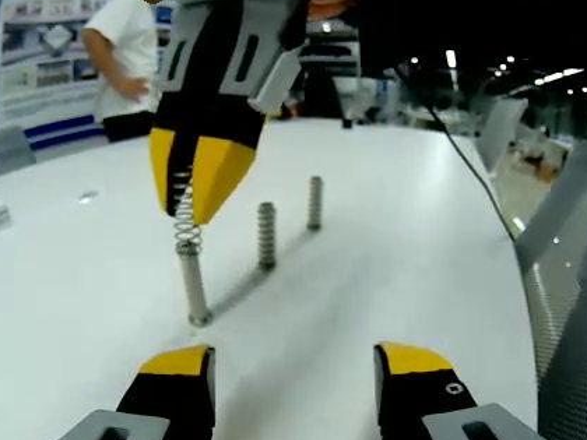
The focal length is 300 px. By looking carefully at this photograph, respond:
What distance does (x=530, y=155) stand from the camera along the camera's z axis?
3314 mm

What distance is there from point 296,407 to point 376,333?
77mm

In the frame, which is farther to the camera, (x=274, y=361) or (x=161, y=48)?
(x=161, y=48)

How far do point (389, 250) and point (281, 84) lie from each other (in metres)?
0.209

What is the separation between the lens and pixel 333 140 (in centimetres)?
90.9

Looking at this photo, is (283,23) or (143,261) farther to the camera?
(143,261)

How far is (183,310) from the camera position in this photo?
0.196 meters

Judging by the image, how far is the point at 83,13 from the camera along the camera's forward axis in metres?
1.278

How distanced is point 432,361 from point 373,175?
489mm

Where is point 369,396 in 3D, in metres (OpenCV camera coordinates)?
(0.042, 0.096, 0.137)

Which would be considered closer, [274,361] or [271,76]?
[271,76]

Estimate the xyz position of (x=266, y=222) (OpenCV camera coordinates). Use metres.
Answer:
(-0.021, 0.002, 0.230)

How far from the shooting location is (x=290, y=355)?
0.545 ft

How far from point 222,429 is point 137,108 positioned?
1190mm

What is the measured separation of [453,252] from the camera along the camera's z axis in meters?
0.283

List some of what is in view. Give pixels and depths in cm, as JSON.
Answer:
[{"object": "spring", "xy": [185, 215], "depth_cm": 15.0}, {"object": "upright pin", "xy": [199, 288], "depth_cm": 17.3}]

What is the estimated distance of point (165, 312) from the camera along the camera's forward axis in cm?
19.2

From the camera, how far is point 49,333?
0.487ft
